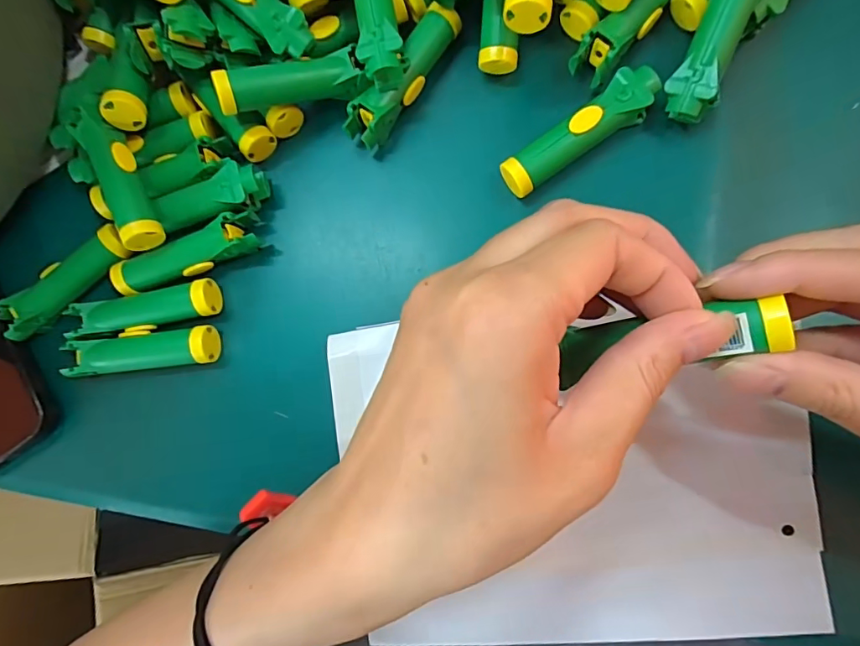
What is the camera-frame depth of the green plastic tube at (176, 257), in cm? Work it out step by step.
Opposite edges: (109, 277), (254, 216)
True span across the line of sight: about 8.4 cm
Apparent span = sqrt((254 - 109)^2 + (277 - 216)^2) = 157 px
Focal length: about 480 px
Distance from the camera = focal length * true span / apparent span = 480 * 8.4 / 157 = 25.7 cm
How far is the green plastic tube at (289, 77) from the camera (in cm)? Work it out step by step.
Opposite edges: (217, 97), (363, 71)
True span across the line of sight: about 7.5 cm
Apparent span = sqrt((363 - 217)^2 + (97 - 71)^2) = 148 px
Distance from the camera = focal length * true span / apparent span = 480 * 7.5 / 148 = 24.3 cm
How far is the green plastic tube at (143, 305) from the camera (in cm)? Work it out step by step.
Opposite edges: (65, 334), (223, 305)
True span across the line of sight: about 8.7 cm
Apparent span = sqrt((223 - 65)^2 + (334 - 305)^2) = 161 px
Distance from the camera = focal length * true span / apparent span = 480 * 8.7 / 161 = 25.9 cm
